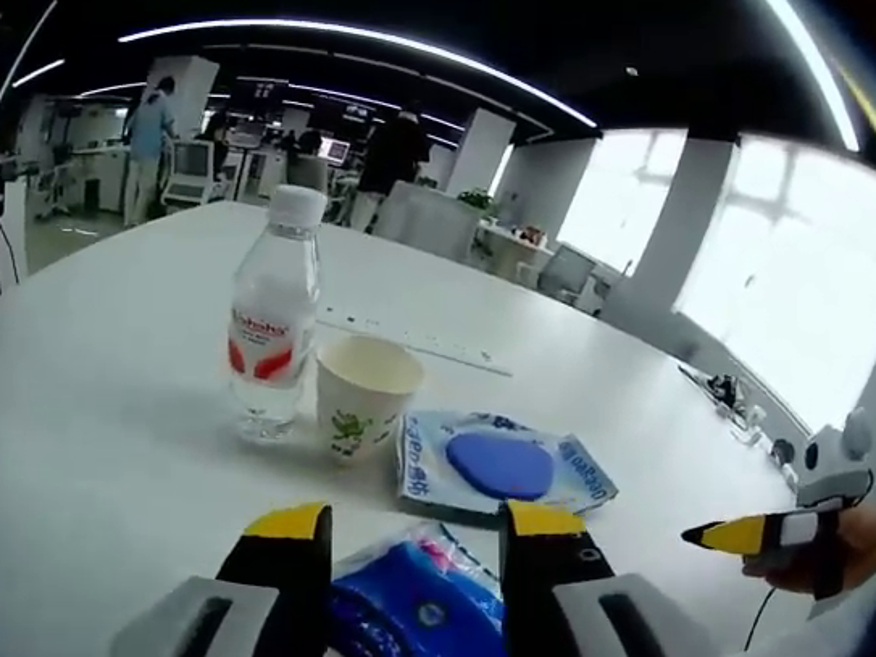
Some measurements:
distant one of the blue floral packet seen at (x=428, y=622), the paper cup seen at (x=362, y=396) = paper cup
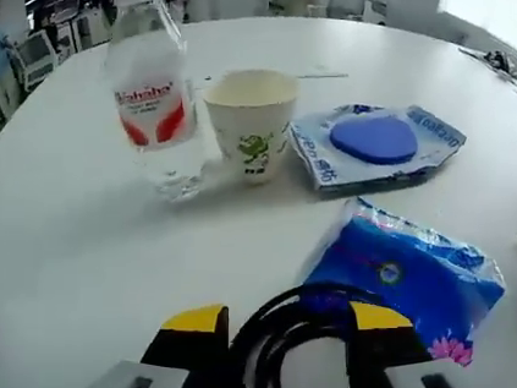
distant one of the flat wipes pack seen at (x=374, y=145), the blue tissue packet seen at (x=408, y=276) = flat wipes pack
